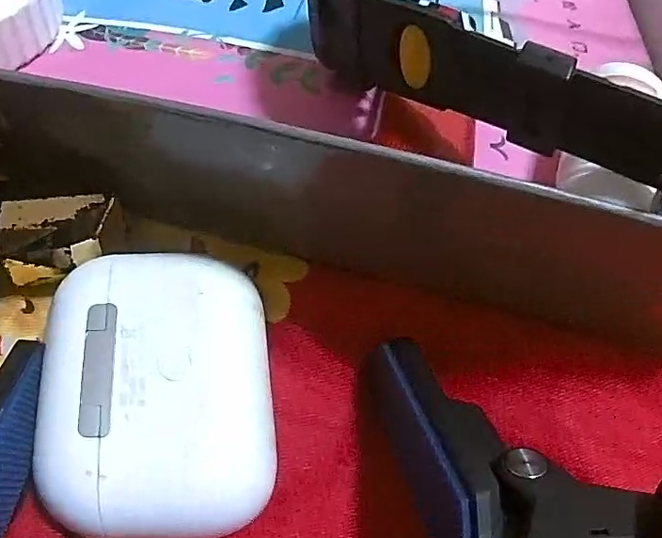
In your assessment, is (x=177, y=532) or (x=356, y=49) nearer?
(x=177, y=532)

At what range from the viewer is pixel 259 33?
0.496 ft

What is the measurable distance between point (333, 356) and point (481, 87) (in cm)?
6.0

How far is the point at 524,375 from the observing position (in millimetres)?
116

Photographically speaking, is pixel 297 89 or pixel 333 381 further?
pixel 297 89

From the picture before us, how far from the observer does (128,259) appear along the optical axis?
108mm

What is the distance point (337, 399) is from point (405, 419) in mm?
18

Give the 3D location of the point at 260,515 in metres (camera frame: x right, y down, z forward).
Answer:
(-0.011, 0.044, 0.097)

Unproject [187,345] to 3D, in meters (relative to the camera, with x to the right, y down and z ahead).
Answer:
(-0.025, 0.014, 0.100)

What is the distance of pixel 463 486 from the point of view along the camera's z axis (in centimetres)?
7.9

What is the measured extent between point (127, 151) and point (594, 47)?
14.8 centimetres

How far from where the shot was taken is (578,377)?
0.382ft

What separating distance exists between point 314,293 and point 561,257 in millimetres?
51

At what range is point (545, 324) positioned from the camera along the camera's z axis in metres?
0.122

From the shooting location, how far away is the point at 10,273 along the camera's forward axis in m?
0.109

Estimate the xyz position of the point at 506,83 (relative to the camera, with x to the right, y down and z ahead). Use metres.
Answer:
(0.034, -0.033, 0.101)

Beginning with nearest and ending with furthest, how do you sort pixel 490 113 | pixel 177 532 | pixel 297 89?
1. pixel 177 532
2. pixel 490 113
3. pixel 297 89

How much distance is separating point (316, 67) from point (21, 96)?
0.077 m

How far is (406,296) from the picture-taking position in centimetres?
12.3

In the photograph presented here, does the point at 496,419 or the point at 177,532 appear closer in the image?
the point at 177,532

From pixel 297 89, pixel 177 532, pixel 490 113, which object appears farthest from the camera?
pixel 297 89

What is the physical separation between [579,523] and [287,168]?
74 mm

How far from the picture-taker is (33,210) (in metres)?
0.109
